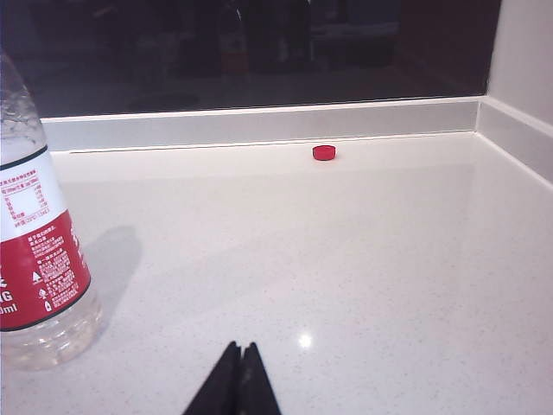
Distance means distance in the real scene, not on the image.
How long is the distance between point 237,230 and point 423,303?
0.18m

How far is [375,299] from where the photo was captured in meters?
0.28

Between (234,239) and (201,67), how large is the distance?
1.162 ft

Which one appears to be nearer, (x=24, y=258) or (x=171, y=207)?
(x=24, y=258)

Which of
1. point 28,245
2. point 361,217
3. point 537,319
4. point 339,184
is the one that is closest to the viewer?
point 28,245

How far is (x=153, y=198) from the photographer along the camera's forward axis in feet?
1.53

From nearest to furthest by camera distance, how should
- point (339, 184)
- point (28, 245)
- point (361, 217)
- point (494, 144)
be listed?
point (28, 245) < point (361, 217) < point (339, 184) < point (494, 144)

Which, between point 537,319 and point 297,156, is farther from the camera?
point 297,156

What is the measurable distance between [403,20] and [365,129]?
0.16 m

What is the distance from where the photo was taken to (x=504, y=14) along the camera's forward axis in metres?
0.56

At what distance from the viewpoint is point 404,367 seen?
9.03 inches

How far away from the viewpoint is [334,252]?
342mm

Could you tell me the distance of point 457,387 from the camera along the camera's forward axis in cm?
21.6

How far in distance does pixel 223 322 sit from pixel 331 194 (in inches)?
8.93

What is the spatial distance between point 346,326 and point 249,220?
176 mm

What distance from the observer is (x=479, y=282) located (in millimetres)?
296

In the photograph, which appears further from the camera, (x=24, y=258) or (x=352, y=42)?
(x=352, y=42)

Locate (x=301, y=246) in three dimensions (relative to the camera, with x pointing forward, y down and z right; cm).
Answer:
(35.4, 3.7, 1.8)

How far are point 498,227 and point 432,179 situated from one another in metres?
0.12

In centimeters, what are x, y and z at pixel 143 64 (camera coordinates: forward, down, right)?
(61.3, -22.0, -21.4)

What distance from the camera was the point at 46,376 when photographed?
237mm

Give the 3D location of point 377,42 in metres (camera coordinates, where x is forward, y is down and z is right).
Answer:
(0.595, -0.246, 0.144)

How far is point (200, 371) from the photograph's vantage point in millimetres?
234
